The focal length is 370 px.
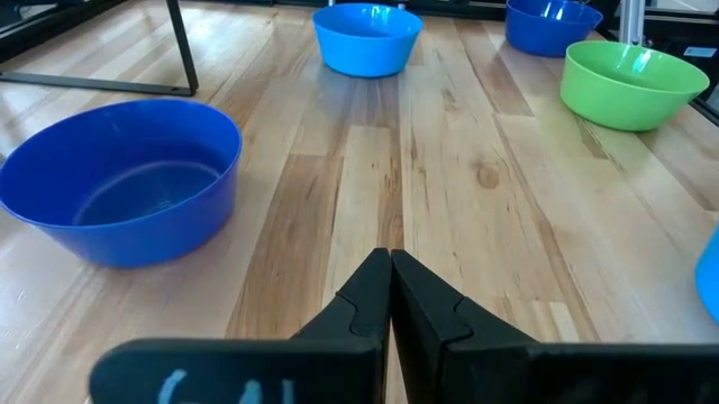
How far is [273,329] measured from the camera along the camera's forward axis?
17.4 cm

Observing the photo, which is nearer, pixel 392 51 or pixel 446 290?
pixel 446 290

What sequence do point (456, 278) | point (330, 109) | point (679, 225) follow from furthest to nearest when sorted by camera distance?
1. point (330, 109)
2. point (679, 225)
3. point (456, 278)

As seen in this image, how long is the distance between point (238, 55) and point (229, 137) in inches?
8.87

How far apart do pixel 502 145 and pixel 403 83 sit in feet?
0.423

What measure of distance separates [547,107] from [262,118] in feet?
0.896

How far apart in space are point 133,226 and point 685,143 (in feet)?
1.401

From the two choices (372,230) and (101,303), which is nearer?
(101,303)

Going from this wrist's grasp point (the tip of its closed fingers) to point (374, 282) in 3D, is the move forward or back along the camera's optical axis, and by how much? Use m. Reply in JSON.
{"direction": "back", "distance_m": 0.029}

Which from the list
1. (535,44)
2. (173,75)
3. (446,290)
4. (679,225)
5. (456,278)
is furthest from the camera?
(535,44)

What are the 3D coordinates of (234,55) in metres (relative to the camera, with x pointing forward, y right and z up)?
(0.403, -0.142, 0.169)

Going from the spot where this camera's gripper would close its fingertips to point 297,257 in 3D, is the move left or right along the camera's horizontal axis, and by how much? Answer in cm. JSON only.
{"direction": "left", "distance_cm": 4.7}

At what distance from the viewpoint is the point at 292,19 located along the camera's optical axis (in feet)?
1.657

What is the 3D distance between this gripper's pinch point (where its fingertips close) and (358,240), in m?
0.109

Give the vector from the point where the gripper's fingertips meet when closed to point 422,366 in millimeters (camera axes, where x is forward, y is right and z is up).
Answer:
(-37, 2, -13)

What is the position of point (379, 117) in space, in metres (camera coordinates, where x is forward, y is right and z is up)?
(0.323, 0.015, 0.080)

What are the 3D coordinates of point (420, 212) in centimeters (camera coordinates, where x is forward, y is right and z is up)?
(23.8, 3.8, -0.4)

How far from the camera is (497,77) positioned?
400 mm

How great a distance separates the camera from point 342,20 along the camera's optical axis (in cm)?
42.1

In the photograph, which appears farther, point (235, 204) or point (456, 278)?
point (235, 204)

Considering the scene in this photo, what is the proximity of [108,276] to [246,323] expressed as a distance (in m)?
0.081

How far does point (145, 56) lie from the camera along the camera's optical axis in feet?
1.277

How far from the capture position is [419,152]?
0.948 ft

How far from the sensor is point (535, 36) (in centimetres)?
43.5

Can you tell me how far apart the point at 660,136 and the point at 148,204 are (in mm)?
421

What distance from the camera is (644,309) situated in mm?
194

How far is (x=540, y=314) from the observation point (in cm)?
18.8
